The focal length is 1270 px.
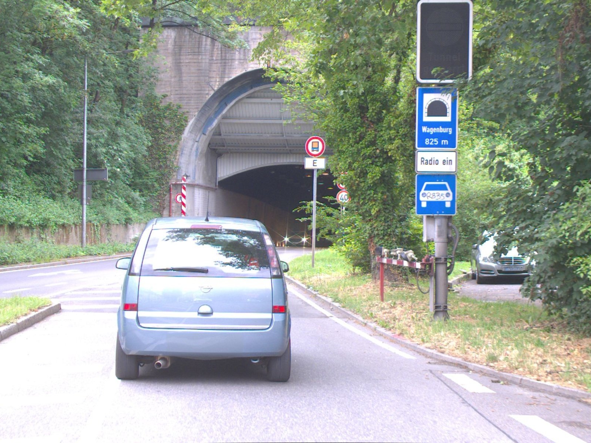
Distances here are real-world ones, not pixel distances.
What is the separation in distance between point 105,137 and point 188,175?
51.0 ft

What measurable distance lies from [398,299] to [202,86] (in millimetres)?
51556

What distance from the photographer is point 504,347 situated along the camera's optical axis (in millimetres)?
14415

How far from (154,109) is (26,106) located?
1557cm

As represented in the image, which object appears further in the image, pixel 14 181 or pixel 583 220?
pixel 14 181

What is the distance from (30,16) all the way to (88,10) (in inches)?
207

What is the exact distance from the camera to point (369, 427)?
9698mm

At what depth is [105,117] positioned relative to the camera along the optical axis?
56.8 m

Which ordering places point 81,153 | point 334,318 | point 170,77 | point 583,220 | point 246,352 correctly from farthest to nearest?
point 170,77 → point 81,153 → point 334,318 → point 583,220 → point 246,352

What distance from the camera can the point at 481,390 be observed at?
12.4 meters

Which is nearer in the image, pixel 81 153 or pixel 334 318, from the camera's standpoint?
pixel 334 318

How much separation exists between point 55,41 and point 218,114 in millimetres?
26162

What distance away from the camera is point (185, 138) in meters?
73.2

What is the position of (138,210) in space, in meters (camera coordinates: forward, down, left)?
(62.43, -0.54, 7.72)

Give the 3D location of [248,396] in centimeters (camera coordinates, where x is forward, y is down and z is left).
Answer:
(1129, 155, 42)

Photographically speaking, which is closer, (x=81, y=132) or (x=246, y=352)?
(x=246, y=352)

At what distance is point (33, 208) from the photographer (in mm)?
44415

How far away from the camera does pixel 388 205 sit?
2500cm

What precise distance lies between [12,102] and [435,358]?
34.5m

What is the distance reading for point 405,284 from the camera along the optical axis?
24.8m

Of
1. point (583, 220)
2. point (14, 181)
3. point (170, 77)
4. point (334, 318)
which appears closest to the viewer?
point (583, 220)

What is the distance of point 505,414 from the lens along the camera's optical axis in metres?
10.8

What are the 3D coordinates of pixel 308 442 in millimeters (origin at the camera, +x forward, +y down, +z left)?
(8929, 1546, -96)
